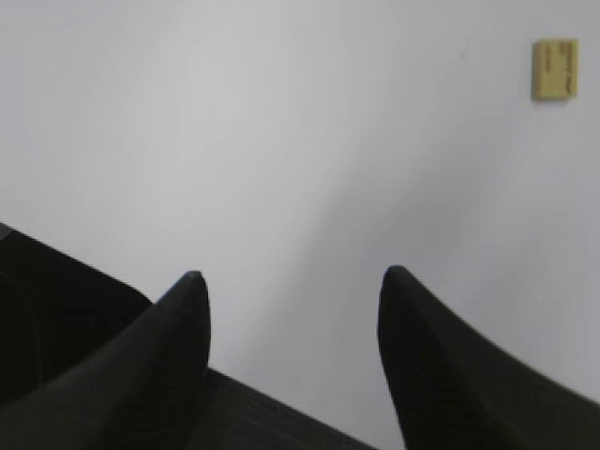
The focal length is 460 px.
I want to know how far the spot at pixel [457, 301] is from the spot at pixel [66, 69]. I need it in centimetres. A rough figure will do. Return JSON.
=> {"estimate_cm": 26}
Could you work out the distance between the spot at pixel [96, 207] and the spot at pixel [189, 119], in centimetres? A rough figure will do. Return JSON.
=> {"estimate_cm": 8}
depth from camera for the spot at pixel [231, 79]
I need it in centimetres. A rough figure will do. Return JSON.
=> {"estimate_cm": 26}
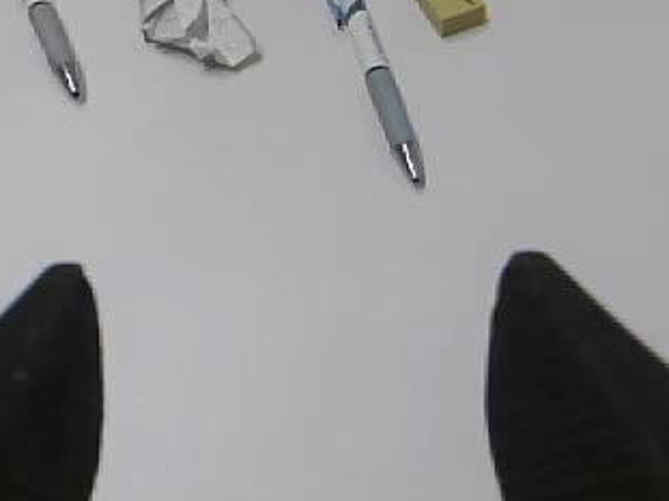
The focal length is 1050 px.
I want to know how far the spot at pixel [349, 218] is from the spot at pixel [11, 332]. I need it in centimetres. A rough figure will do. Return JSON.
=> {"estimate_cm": 30}
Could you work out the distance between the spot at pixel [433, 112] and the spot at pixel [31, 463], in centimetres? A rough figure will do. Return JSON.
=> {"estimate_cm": 34}
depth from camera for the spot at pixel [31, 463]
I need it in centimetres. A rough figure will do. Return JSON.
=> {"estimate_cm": 10}
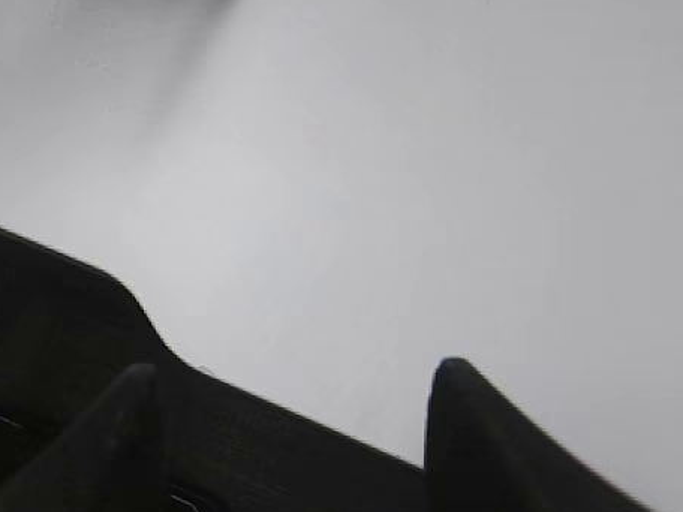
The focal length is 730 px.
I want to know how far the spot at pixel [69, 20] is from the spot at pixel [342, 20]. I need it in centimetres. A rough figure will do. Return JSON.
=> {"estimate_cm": 14}
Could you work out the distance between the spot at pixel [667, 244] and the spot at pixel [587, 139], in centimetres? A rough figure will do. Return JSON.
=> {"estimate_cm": 6}
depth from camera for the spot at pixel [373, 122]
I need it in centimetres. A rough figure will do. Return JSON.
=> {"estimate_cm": 35}
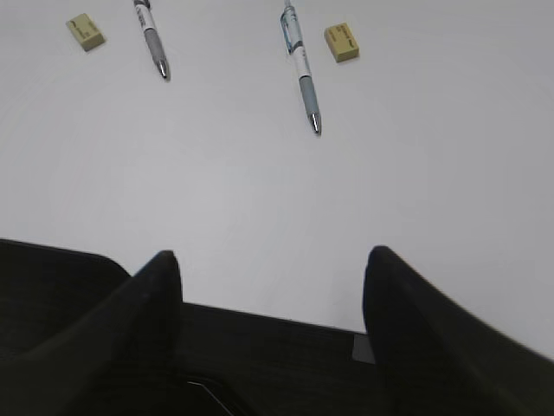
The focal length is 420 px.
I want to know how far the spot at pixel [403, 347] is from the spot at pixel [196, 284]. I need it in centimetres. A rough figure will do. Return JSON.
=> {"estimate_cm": 24}
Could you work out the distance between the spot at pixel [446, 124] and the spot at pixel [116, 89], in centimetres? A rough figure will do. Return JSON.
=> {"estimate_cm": 29}
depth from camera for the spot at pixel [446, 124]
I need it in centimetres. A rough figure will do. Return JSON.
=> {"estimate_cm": 36}
